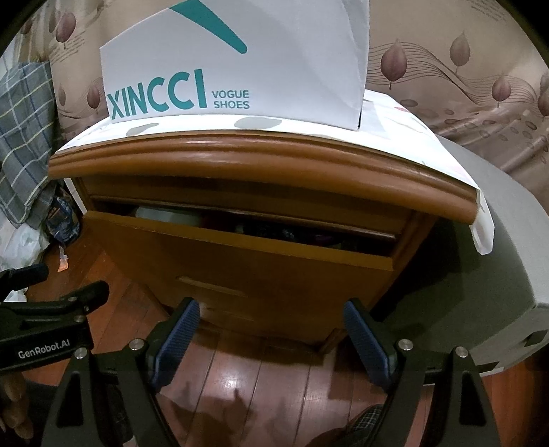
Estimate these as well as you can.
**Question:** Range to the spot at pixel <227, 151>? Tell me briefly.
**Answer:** 12.3cm.

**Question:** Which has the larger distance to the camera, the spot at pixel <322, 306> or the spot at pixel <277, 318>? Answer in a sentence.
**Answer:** The spot at pixel <277, 318> is deeper.

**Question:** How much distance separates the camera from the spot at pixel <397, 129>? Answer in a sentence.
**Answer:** It's 15.7cm away.

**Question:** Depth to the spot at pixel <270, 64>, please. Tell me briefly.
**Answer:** Estimated at 11.7cm.

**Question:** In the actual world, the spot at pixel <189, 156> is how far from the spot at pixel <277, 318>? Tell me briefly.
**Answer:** Somewhere around 25.4cm.

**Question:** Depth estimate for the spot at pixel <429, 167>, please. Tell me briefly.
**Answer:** Looks like 10.5cm.

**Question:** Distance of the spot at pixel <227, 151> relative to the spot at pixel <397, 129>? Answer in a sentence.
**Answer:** That's roughly 14.5cm.

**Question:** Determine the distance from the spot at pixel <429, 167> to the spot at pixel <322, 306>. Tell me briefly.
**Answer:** Approximately 19.5cm.

